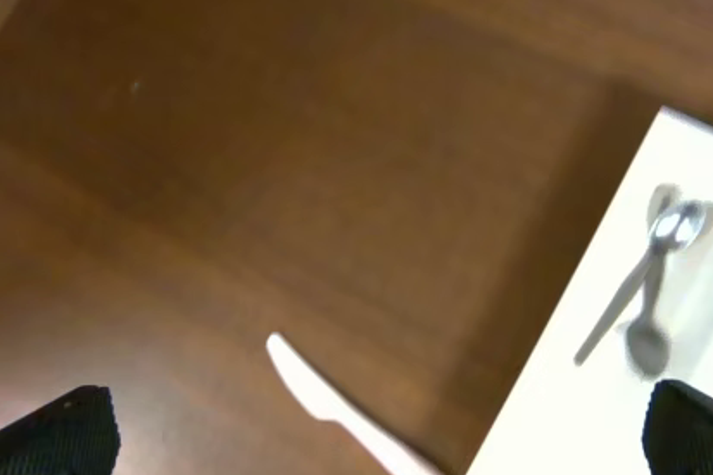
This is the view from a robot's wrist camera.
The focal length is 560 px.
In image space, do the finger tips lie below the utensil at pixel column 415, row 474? no
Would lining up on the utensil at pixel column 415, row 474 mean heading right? yes
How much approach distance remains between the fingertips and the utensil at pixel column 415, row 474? 8.2in
